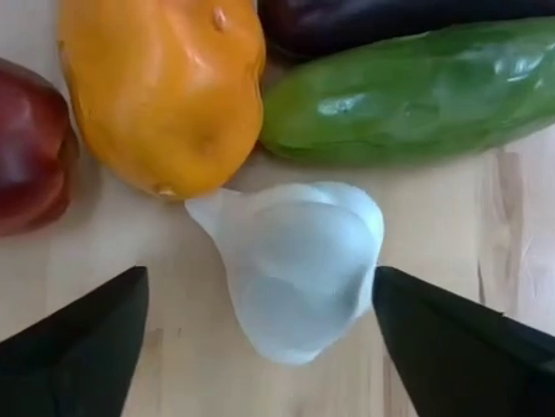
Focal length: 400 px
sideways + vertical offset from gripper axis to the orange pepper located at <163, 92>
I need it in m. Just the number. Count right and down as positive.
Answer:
[-0.028, -0.050]
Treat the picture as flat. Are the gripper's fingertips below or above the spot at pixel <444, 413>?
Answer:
above
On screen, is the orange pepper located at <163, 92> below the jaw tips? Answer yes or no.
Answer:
no
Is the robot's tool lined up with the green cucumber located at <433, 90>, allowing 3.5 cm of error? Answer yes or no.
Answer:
no
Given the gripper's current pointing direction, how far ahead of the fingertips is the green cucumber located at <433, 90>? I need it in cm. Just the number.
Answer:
4.9
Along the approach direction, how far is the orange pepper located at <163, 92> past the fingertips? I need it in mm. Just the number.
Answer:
13
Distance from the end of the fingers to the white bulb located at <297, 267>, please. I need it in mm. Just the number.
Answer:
9
